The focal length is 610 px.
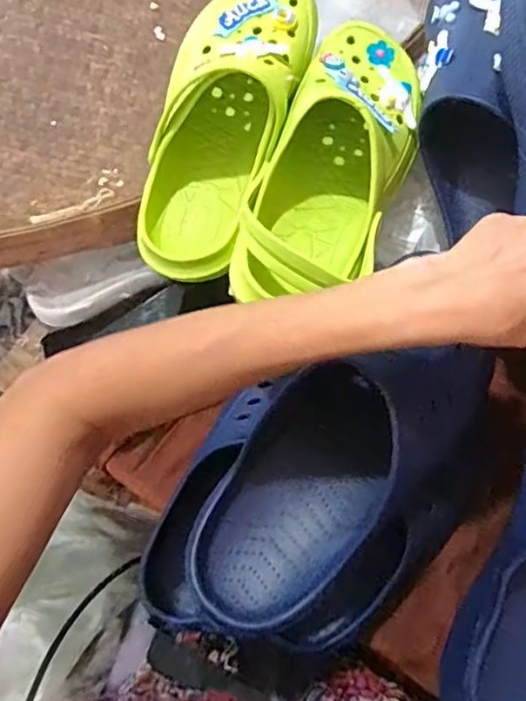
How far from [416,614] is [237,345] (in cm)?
32.9

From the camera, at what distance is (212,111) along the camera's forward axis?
53.9 centimetres

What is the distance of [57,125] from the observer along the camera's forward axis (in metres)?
0.696

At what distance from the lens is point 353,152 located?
1.701 feet

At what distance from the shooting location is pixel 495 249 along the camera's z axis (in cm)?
32.2

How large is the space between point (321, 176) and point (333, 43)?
118mm

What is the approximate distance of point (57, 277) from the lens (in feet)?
2.065

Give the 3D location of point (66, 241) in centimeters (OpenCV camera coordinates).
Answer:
(-17.7, -10.2, 56.1)

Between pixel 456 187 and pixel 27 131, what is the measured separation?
1.625ft

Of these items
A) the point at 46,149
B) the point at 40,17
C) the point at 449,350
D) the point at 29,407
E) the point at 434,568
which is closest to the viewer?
the point at 29,407

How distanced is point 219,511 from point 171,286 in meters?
0.254

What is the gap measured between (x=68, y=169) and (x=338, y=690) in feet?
1.846

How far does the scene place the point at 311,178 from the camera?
1.664 feet

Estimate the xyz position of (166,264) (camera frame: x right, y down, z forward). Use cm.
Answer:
(-7.5, -7.1, 48.4)

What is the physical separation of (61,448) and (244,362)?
100 mm

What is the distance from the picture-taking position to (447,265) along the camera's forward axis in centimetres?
32.4

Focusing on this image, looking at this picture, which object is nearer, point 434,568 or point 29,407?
point 29,407

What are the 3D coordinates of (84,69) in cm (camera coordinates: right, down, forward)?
(-21.8, -34.7, 72.5)

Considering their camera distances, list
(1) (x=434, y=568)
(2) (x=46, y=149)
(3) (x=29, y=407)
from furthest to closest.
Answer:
(2) (x=46, y=149) → (1) (x=434, y=568) → (3) (x=29, y=407)

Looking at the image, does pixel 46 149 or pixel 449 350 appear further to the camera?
pixel 46 149

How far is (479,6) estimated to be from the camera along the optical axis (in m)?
0.483

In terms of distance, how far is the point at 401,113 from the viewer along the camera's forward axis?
1.582 ft

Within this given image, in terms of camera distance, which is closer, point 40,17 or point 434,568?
point 434,568
